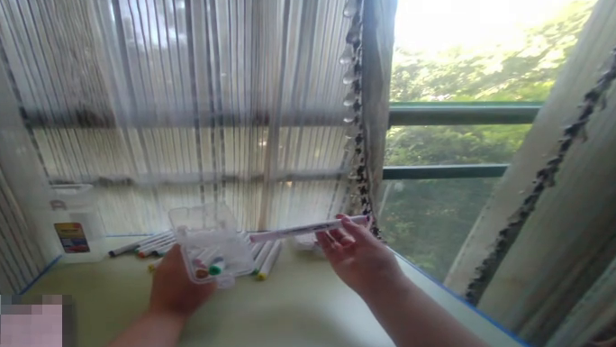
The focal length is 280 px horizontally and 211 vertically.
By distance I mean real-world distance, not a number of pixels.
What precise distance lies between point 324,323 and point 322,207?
33.9 centimetres

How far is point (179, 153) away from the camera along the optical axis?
46.9 cm

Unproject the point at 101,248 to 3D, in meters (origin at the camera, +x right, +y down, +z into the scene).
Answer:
(-0.362, 0.168, 0.414)

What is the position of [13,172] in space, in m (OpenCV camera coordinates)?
(-0.412, -0.012, 0.327)

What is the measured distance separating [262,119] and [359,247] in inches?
12.78

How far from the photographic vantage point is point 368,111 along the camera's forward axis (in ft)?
1.652

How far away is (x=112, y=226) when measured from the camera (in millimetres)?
494

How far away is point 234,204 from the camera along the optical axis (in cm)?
56.5

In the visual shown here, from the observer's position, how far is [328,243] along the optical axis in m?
0.372

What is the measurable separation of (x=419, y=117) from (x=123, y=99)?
51.5 centimetres

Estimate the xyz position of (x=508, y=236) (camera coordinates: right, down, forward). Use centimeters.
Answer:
(37.0, 16.9, 63.6)

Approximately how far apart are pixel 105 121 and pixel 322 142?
377mm

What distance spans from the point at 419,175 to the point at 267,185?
34.1cm

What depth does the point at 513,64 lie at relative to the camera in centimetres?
606.1

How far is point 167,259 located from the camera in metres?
0.299

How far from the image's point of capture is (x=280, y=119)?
525mm

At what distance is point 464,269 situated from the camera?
2.324ft

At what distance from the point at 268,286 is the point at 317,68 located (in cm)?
45.9
